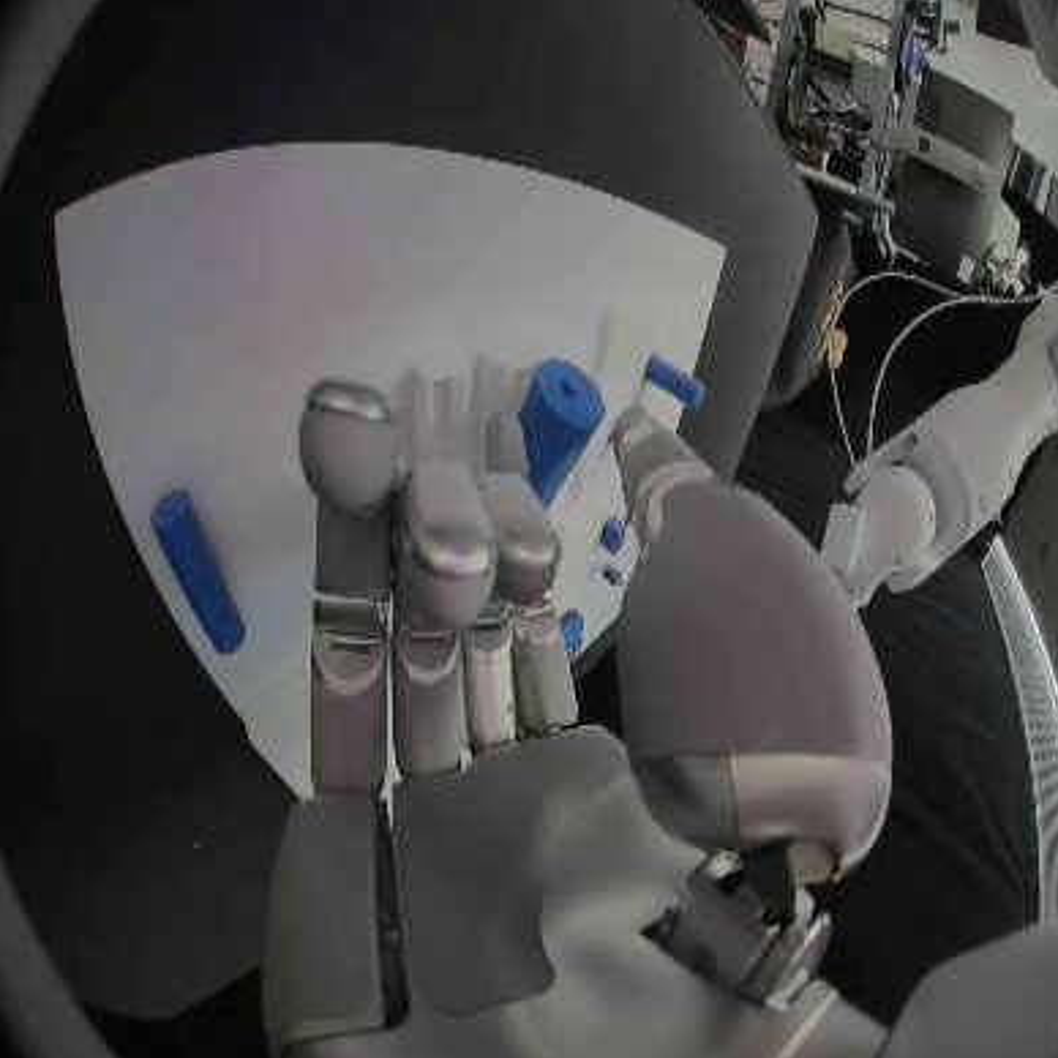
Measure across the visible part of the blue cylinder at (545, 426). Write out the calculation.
True span ≈ 2.9 cm
Opposite edges: (522, 413), (581, 447)
Apparent span = √((581 - 522)² + (447 - 413)²) = 68 px
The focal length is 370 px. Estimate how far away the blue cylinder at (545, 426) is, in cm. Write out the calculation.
Distance from the camera = focal length · true span / apparent span = 370 · 2.9 / 68 = 15.8 cm
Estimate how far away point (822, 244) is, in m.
0.992
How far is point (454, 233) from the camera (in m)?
0.114
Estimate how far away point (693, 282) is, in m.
0.253
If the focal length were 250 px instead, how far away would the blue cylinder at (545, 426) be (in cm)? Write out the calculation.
Distance from the camera = focal length · true span / apparent span = 250 · 2.9 / 68 = 10.7 cm
